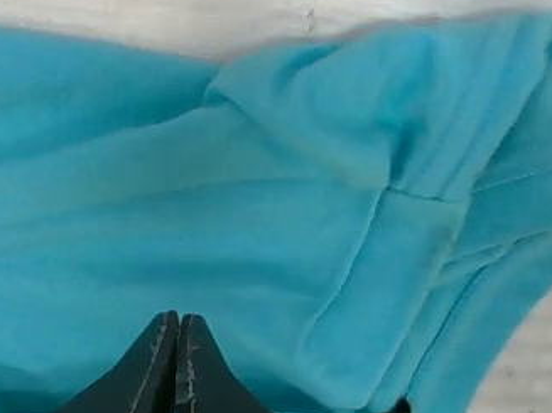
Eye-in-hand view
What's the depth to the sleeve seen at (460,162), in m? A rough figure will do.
~0.18 meters
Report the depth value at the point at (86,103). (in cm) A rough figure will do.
~18 centimeters
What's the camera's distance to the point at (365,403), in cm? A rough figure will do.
~19 centimeters
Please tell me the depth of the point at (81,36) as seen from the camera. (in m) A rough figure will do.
~0.18 meters
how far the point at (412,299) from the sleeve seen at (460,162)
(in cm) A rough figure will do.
~4 centimeters
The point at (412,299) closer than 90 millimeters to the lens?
nope
